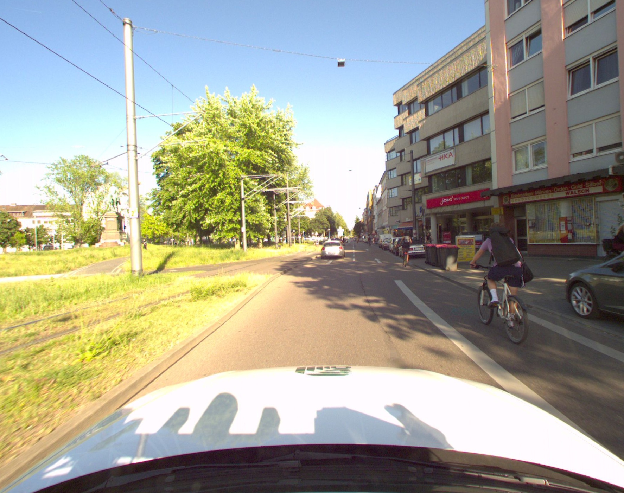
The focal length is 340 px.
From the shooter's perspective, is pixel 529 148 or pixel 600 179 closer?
pixel 600 179

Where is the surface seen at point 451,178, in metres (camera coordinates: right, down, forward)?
(14.99, -7.21, 36.19)

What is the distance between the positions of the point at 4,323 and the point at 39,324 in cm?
101

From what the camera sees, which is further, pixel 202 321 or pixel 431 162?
pixel 431 162

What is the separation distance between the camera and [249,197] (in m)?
30.1

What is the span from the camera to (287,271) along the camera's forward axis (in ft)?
54.3

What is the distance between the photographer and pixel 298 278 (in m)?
13.7

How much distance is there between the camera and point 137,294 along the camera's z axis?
9.92 meters

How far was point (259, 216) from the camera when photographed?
106 ft

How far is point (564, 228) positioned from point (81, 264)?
29.6 metres

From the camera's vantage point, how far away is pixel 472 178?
99.8ft

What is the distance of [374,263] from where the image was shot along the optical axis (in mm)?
20114

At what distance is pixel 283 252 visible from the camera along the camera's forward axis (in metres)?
36.9

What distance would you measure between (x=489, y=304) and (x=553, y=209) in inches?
618

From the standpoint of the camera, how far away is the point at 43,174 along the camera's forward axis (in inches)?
2953

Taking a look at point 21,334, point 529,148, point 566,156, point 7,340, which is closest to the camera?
point 7,340

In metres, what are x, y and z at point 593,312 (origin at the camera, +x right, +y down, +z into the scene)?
(4.82, 1.12, 5.76)

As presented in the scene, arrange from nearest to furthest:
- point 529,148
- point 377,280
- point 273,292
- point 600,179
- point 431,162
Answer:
point 273,292 < point 377,280 < point 600,179 < point 529,148 < point 431,162

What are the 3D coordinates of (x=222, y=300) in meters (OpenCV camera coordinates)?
(-2.16, 1.30, 8.39)

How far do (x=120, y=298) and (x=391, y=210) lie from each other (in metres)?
67.5

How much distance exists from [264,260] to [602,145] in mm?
20723

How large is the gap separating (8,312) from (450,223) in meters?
47.8

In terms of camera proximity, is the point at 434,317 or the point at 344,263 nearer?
the point at 434,317
